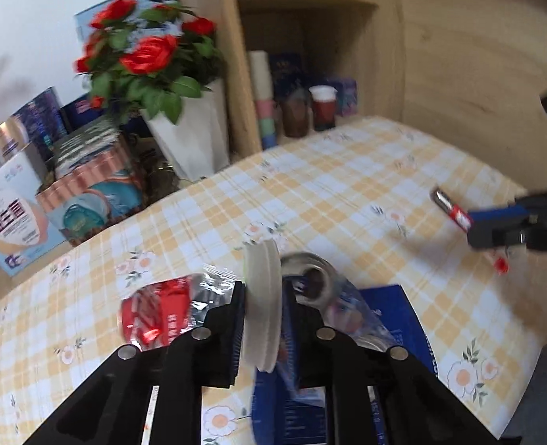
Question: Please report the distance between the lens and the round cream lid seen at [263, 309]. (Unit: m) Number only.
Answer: 0.114

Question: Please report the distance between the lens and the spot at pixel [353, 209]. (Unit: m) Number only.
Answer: 0.339

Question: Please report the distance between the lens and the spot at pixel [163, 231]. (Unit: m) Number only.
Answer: 0.351

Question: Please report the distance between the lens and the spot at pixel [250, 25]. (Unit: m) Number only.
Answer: 0.587

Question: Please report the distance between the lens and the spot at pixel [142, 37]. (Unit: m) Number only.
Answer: 0.255

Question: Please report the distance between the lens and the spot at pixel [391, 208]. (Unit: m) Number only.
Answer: 0.332

